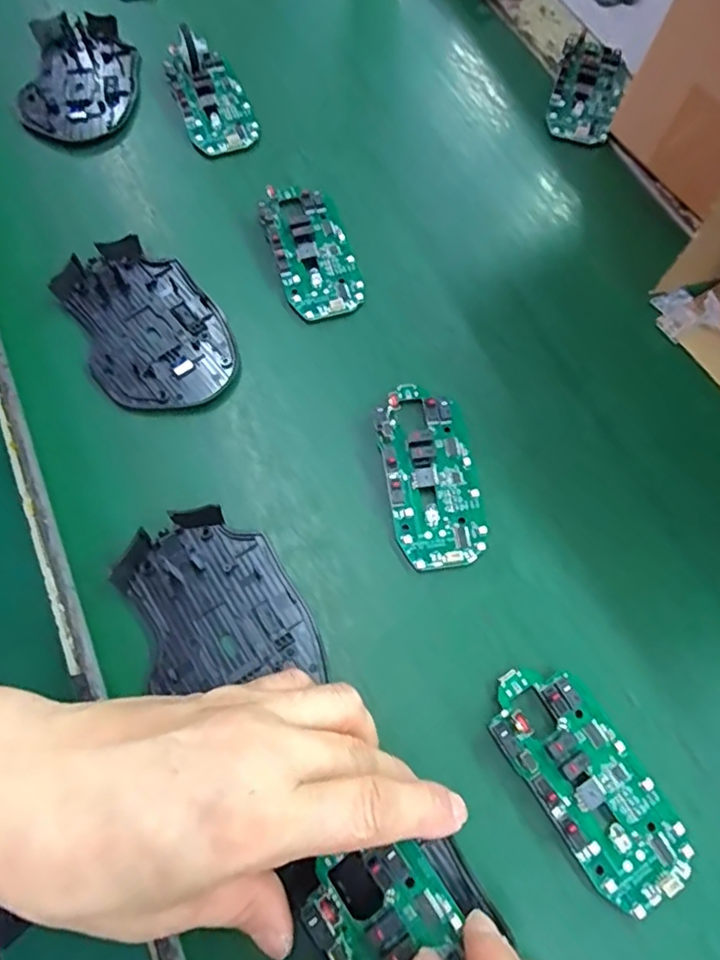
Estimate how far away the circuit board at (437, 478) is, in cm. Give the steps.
Endpoints: (412, 385), (449, 569)
Real size: about 9.5 cm
Apparent size = sqrt((449 - 412)^2 + (569 - 385)^2) = 188 px
Focal length: about 600 px
Depth = focal length * real size / apparent size = 600 * 9.5 / 188 = 30.3 cm
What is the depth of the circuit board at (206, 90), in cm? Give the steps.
Endpoints: (180, 23), (232, 153)
Real size: about 9.3 cm
Apparent size = sqrt((232 - 180)^2 + (153 - 23)^2) = 140 px
Depth = focal length * real size / apparent size = 600 * 9.3 / 140 = 39.9 cm
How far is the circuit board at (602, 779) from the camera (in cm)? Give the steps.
Endpoints: (510, 669), (668, 899)
Real size: about 11.6 cm
Apparent size = sqrt((668 - 510)^2 + (899 - 669)^2) = 279 px
Depth = focal length * real size / apparent size = 600 * 11.6 / 279 = 24.9 cm
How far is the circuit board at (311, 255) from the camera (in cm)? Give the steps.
Endpoints: (289, 187), (334, 318)
Real size: about 8.2 cm
Apparent size = sqrt((334 - 289)^2 + (318 - 187)^2) = 139 px
Depth = focal length * real size / apparent size = 600 * 8.2 / 139 = 35.4 cm
